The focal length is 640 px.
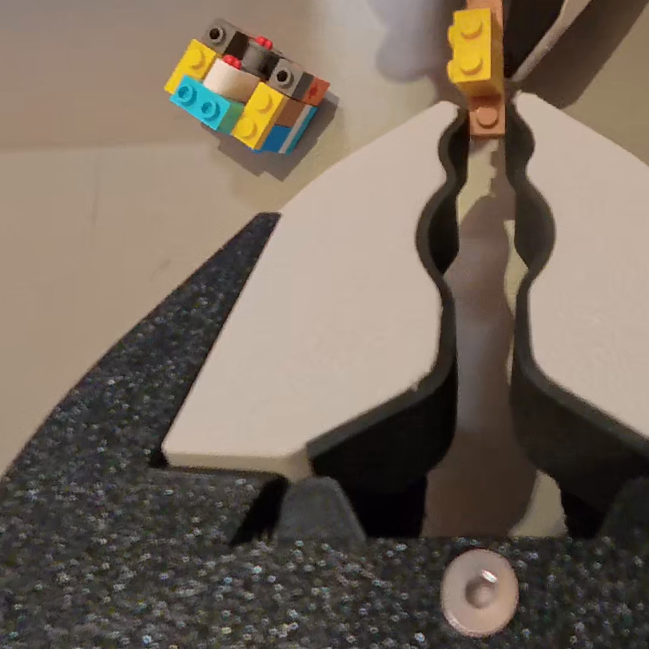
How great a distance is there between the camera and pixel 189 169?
0.647 ft

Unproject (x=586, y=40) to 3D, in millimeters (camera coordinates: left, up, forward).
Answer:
(-76, 82, 166)

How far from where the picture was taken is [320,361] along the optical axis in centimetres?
7.9

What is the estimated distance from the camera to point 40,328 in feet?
0.668

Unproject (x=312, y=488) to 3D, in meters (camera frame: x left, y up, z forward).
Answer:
(0.000, -0.014, 0.068)

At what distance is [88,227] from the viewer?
0.204 m

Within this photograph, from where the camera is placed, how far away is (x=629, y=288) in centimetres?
7.7

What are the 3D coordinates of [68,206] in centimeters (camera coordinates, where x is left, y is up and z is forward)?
(7.0, 3.7, 20.6)

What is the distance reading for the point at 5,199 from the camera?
212mm

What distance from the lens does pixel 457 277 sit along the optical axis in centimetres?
17.2

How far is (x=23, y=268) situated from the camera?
0.680 feet

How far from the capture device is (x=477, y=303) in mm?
170
